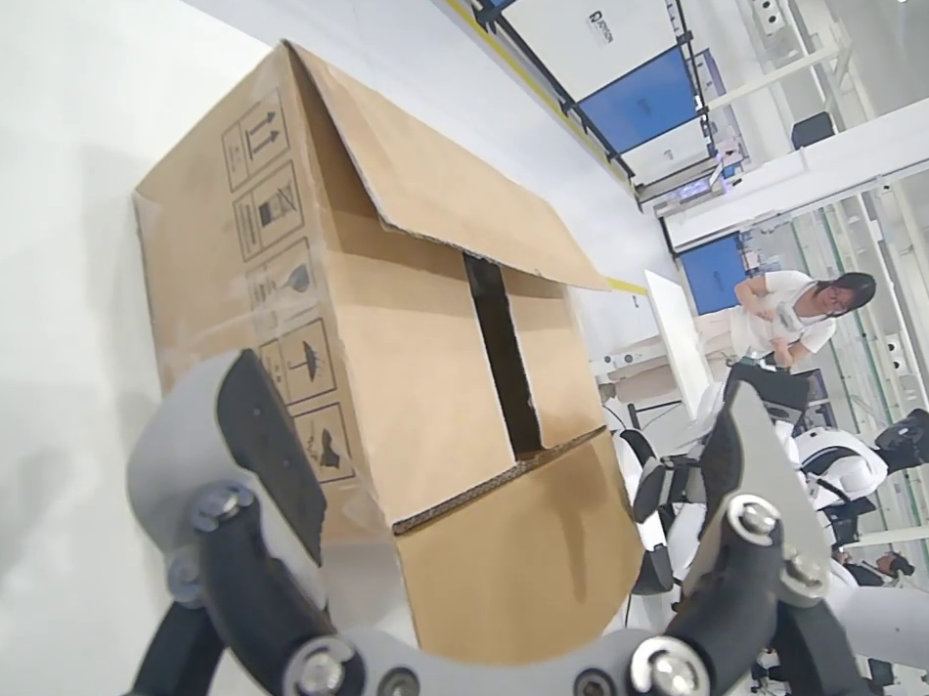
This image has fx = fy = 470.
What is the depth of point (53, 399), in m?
0.234
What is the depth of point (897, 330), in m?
5.377
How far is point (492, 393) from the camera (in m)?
0.281
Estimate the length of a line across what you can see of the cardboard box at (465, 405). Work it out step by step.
True size: about 43.4 cm
Opposite edges: (192, 131), (635, 576)
Size in pixels = sqrt((635 - 192)^2 + (576 - 131)^2) = 628 px
